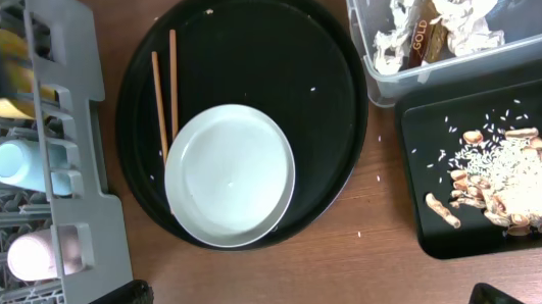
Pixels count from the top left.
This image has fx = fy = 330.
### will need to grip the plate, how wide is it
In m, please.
about 0.18 m

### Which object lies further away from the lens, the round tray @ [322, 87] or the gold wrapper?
the round tray

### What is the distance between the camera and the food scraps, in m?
about 0.37 m

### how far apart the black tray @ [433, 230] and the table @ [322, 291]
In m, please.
about 0.16 m

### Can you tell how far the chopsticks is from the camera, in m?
about 0.48 m

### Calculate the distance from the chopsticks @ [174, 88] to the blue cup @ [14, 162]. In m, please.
about 0.22 m

